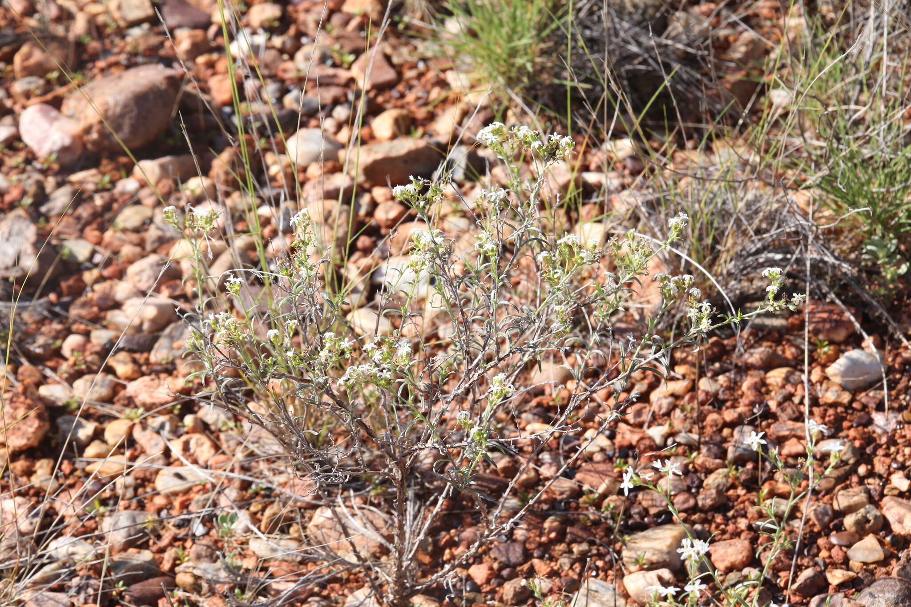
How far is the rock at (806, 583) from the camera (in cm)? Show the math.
Endpoints: (793, 593), (822, 572)
True span ≈ 9.8 cm
Span in pixels = sqrt((822 - 793)^2 + (593 - 572)^2) = 36 px
Focal length ≈ 790 px
Depth = focal length * true span / span in pixels = 790 * 9.8 / 36 = 215.1 cm
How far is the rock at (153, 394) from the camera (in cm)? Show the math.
Endpoints: (115, 401), (183, 380)
True span ≈ 26.5 cm
Span in pixels = sqrt((183 - 115)^2 + (401 - 380)^2) = 71 px
Depth = focal length * true span / span in pixels = 790 * 26.5 / 71 = 294.9 cm
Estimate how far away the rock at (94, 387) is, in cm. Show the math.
Endpoints: (72, 386), (114, 386)
True span ≈ 15.9 cm
Span in pixels = 114 - 72 = 42 px
Depth = focal length * true span / span in pixels = 790 * 15.9 / 42 = 299.1 cm
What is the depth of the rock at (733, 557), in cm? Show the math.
Endpoints: (709, 552), (753, 552)
True span ≈ 12.4 cm
Span in pixels = 753 - 709 = 44 px
Depth = focal length * true span / span in pixels = 790 * 12.4 / 44 = 222.6 cm
